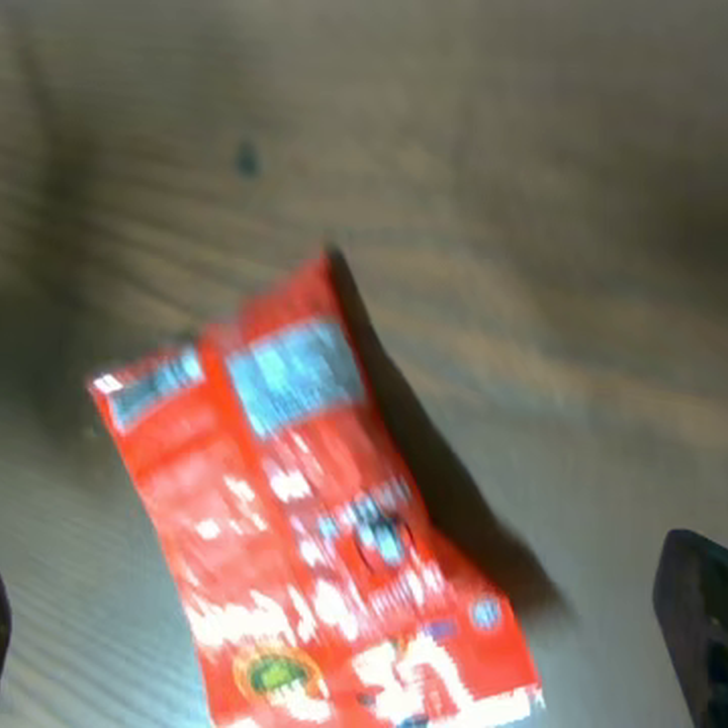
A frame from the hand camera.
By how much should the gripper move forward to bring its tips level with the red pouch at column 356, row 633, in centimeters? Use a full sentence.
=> In the pointing direction, the distance still to close between the jaws and the red pouch at column 356, row 633 is 9 cm.
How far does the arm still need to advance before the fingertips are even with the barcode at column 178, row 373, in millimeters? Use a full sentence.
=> The approach-axis offset between the TCP and the barcode at column 178, row 373 is 145 mm.
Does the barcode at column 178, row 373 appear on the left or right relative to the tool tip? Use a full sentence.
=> Relative to the end effector, the barcode at column 178, row 373 falls on the left.
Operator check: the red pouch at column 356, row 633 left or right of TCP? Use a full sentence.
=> To center on the red pouch at column 356, row 633, the arm must translate right.
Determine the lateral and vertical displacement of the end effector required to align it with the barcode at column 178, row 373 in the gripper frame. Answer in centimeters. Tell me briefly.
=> Shift 5 cm to the left and 3 cm down.
